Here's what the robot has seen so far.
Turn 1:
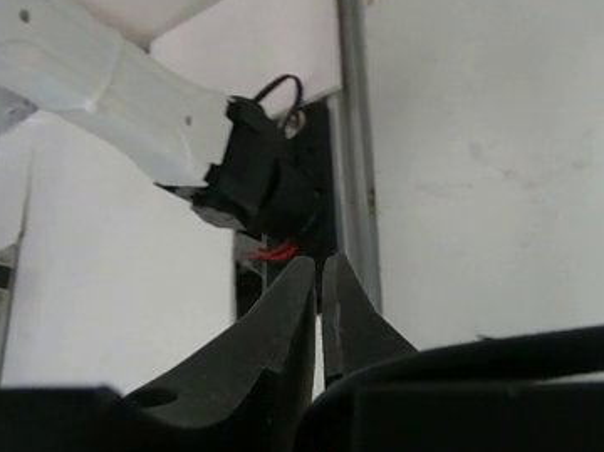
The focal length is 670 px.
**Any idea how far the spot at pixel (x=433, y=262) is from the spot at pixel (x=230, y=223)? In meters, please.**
0.15

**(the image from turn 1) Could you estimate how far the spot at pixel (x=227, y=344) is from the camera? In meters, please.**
0.10

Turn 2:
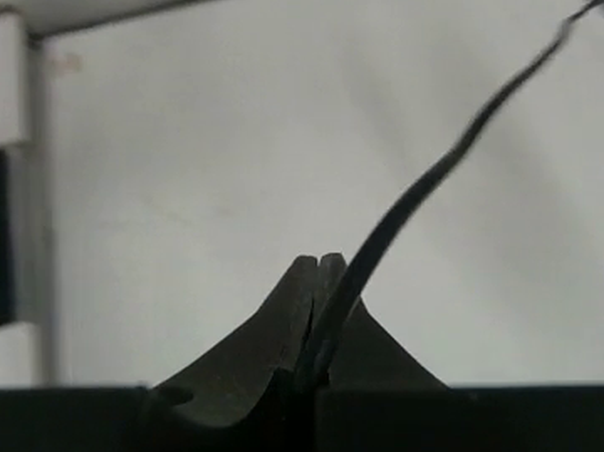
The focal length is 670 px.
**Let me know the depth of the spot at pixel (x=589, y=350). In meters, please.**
0.55

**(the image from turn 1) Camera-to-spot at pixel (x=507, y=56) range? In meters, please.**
0.49

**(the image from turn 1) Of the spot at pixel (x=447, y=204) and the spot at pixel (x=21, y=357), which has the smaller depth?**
spot at pixel (x=447, y=204)

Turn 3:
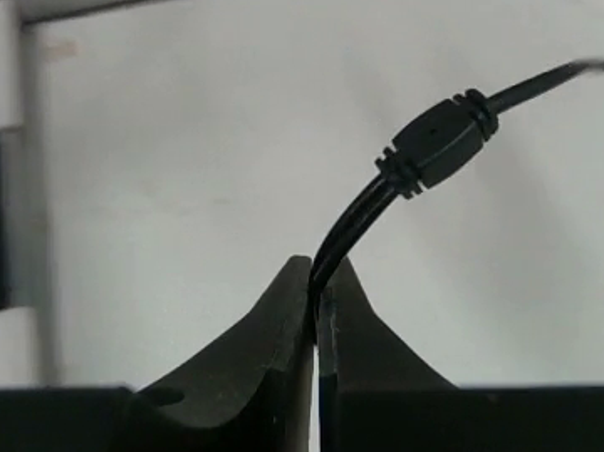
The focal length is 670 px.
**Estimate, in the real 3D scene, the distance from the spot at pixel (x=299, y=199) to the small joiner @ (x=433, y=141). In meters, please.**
0.53

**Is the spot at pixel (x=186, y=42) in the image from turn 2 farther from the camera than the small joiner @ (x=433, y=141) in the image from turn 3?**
yes

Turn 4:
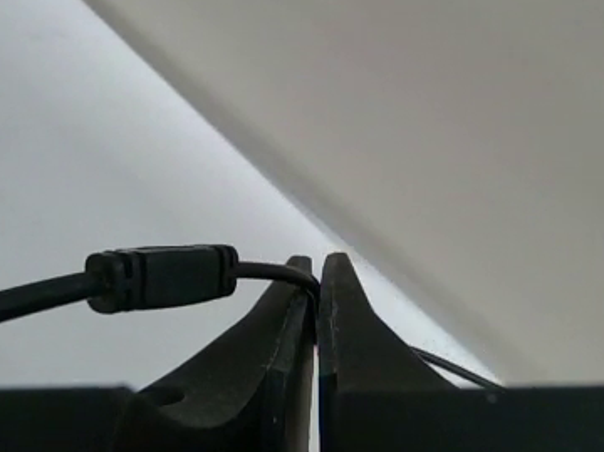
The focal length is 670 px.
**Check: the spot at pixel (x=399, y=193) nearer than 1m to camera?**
yes

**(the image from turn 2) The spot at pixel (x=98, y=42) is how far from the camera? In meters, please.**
0.75

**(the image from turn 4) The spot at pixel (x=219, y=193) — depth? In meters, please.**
0.65

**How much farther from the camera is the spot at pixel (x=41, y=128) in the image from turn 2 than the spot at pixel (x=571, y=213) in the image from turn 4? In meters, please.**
0.19

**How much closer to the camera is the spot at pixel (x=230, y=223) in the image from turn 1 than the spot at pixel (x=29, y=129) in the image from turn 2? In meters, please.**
0.20

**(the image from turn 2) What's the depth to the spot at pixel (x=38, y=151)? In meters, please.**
0.68

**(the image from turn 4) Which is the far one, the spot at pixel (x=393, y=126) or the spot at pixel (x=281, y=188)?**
spot at pixel (x=281, y=188)

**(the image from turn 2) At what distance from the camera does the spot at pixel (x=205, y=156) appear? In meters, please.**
0.66

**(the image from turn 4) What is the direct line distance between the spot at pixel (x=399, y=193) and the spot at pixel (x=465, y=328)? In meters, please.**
0.16

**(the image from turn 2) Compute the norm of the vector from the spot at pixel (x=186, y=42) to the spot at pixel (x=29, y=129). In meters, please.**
0.19

